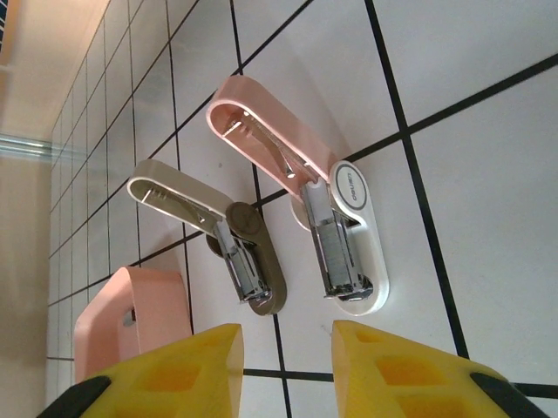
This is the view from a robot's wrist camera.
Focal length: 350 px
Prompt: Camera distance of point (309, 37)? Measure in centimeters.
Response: 19.2 centimeters

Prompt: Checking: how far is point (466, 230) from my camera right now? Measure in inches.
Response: 5.0 inches

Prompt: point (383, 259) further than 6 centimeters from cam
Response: yes

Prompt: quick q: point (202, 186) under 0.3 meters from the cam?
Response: yes

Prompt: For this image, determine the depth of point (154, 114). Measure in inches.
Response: 13.8 inches

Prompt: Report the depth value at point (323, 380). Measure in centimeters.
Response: 17.0 centimeters

